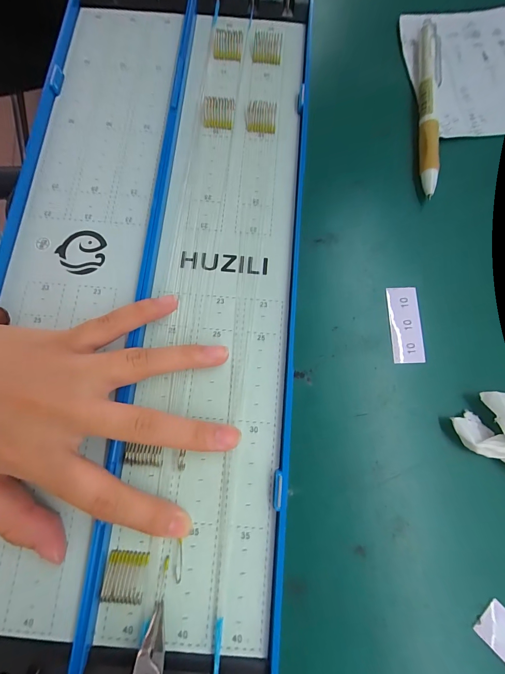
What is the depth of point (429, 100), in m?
0.208
